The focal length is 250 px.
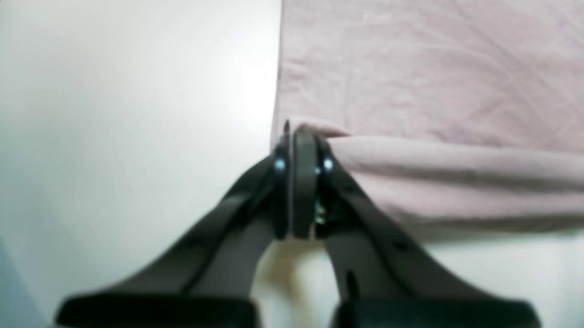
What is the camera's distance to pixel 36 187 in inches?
6.56

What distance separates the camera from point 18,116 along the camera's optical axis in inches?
6.75

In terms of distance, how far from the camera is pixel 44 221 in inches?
6.48

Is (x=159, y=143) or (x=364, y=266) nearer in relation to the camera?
(x=364, y=266)

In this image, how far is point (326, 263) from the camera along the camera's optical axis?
0.18 metres

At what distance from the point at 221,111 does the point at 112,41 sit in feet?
0.32

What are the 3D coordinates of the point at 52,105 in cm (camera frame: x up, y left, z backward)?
(4.4, 17.6, -17.5)

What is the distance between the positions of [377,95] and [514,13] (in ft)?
0.51

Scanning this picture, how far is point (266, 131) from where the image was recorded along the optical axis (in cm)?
18.9

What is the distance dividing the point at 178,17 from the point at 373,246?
0.22m

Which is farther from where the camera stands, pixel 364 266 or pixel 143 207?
pixel 143 207

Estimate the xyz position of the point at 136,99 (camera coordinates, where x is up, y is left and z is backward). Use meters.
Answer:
(0.049, 0.118, -0.181)

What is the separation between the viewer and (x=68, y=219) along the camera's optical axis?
0.545ft

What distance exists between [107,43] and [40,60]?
0.05 metres

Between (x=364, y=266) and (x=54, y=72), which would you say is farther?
(x=54, y=72)

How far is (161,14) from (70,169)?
0.434 feet

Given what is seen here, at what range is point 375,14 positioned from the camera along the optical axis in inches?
8.22

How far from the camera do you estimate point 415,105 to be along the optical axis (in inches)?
7.90

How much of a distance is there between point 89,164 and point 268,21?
0.561ft

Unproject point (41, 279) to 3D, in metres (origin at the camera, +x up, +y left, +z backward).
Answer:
(-0.075, 0.169, -0.160)

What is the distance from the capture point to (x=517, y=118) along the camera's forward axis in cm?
20.4
